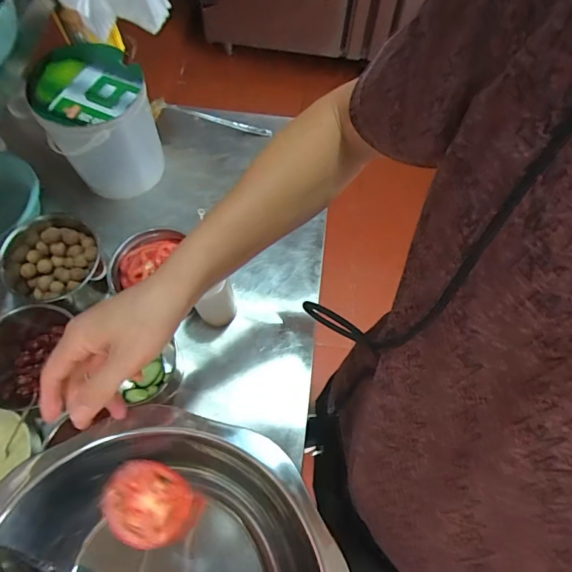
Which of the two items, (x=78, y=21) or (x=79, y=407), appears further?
(x=78, y=21)

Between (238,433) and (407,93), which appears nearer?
(407,93)

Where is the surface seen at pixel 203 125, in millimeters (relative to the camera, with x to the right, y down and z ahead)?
(-172, -334, 891)

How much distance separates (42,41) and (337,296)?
67.5 centimetres

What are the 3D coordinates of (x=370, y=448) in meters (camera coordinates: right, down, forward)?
(0.075, 0.145, 0.382)

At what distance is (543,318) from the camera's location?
22.2 centimetres

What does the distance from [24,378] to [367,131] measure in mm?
650

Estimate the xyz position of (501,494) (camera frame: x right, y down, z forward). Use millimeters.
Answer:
(132, 128, 262)

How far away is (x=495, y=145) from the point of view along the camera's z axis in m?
0.233

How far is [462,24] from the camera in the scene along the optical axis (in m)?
0.225

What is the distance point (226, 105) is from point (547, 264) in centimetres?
198.6

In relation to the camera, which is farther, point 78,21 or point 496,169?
point 78,21

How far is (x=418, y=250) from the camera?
0.334m

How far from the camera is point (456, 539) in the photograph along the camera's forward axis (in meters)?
0.307

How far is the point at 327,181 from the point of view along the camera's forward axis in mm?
436

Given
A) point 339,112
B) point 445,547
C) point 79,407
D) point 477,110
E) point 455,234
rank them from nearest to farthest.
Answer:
point 477,110 → point 455,234 → point 445,547 → point 79,407 → point 339,112

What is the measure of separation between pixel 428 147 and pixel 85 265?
59.3 cm

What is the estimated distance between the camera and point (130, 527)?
0.428 meters

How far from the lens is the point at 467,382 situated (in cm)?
27.9

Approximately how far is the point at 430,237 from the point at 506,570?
230mm

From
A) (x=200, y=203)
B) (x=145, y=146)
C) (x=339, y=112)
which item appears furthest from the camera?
(x=200, y=203)

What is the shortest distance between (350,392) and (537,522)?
0.828 feet

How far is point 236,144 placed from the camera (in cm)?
89.5
